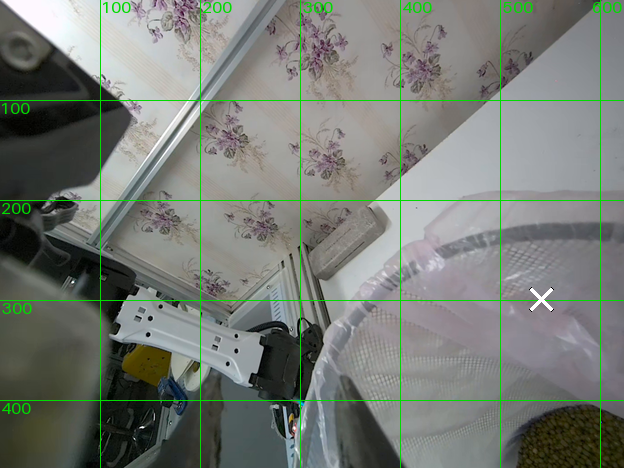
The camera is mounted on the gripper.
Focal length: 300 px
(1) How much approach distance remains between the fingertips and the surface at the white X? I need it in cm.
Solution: 7.2 centimeters
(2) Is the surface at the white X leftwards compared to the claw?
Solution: no
